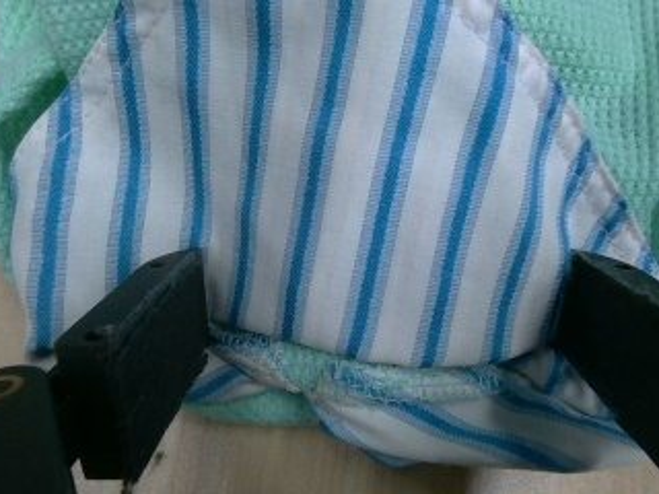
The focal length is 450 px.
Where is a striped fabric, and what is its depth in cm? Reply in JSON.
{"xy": [340, 138], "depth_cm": 8.0}
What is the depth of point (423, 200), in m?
0.08
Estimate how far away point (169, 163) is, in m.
0.08
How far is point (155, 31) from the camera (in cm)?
7.9
